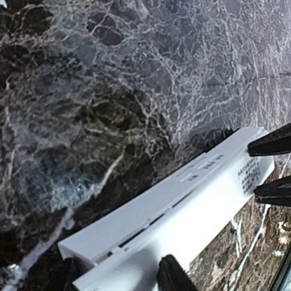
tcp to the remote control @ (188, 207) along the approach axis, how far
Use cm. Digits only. 2.2
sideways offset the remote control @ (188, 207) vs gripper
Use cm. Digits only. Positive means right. 2.7
